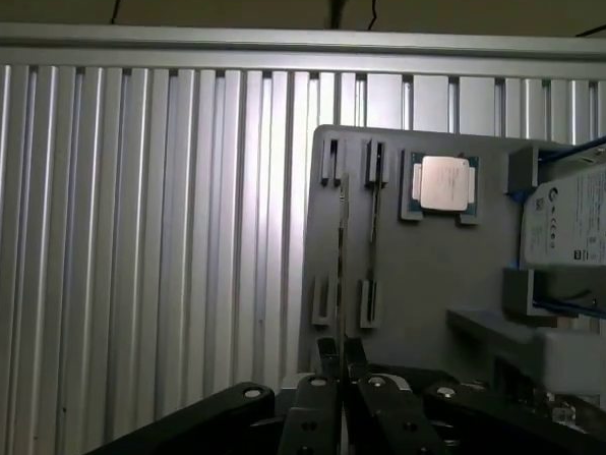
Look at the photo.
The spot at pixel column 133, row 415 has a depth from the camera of 322 mm.
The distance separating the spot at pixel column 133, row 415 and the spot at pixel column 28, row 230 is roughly 178 mm.
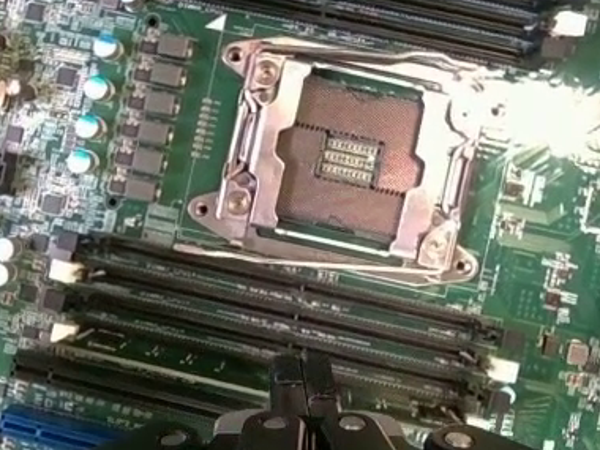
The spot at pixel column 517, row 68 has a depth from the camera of 219 mm.
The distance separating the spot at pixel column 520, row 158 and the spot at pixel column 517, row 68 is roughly 31 mm.
